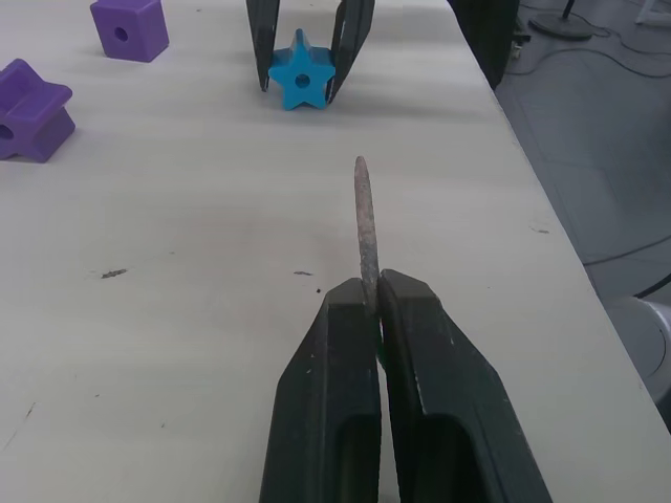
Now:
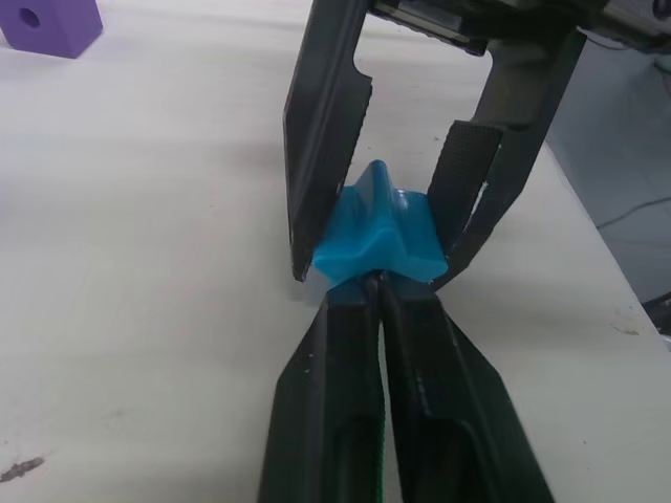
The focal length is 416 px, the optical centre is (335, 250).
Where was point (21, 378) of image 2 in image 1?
[116, 232]
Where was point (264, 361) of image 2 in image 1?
[267, 229]
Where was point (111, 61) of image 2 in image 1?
[174, 63]
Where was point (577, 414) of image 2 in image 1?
[486, 272]
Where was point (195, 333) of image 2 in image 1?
[223, 214]
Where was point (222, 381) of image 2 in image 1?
[239, 239]
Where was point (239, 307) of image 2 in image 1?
[253, 202]
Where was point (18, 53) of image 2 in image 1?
[113, 61]
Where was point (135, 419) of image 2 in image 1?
[183, 254]
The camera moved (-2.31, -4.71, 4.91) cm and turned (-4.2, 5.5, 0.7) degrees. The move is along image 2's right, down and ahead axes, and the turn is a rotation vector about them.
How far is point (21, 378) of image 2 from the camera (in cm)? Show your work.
In image 1: (116, 232)
Lens distortion: small
Corrected for the turn = (116, 232) rotated by (4.2, -5.5, -0.7) degrees = (60, 202)
Disparity in y = 202 - 378 = -176 px
Pixels from centre = 202 - 250 = -48 px
Depth = (focal length * move down - pixels from centre * move ahead) / disparity = (416 * (-4.71) - (-48) * 4.91) / (-176) = (-1959.36 - (-235.68)) / (-176) = -1723.68 / (-176) = 9.8 cm
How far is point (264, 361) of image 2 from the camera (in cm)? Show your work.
In image 1: (267, 229)
Lens distortion: small
Corrected for the turn = (267, 229) rotated by (4.2, -5.5, -0.7) degrees = (224, 199)
Disparity in y = 199 - 361 = -162 px
Pixels from centre = 199 - 250 = -51 px
Depth = (focal length * move down - pixels from centre * move ahead) / disparity = (416 * (-4.71) - (-51) * 4.91) / (-162) = (-1959.36 - (-250.41)) / (-162) = -1708.95 / (-162) = 10.5 cm
